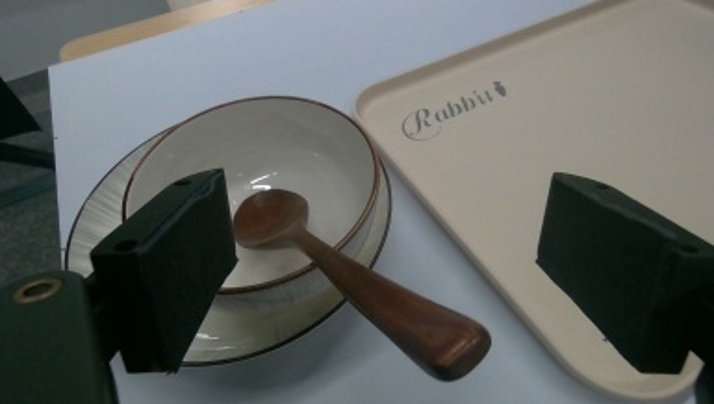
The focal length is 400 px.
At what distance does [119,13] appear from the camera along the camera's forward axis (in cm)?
153.5

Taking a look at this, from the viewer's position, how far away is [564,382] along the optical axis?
0.618ft

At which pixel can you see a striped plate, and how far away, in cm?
(106, 212), 24.2 cm

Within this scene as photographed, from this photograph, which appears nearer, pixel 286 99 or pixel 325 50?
pixel 286 99

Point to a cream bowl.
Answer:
(273, 156)

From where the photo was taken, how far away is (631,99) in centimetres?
31.3

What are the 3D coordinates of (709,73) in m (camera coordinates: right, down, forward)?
(0.289, -0.106, 0.327)

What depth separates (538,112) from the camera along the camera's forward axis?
1.014 feet

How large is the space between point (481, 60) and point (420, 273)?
22.2 centimetres

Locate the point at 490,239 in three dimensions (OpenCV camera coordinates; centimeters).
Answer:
(7.9, 2.3, 23.9)

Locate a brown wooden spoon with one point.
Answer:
(366, 291)

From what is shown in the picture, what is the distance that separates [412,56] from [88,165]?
11.23 inches

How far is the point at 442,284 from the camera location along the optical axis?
8.86 inches

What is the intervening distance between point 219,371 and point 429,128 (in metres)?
0.214

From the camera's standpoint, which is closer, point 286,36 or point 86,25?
point 286,36

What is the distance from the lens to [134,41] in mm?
463

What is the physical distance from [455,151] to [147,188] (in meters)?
0.197

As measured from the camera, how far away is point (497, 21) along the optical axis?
15.91 inches

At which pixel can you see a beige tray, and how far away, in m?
[561,121], 0.302 m

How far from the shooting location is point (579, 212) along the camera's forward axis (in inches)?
3.54

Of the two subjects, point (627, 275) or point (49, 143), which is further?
point (49, 143)
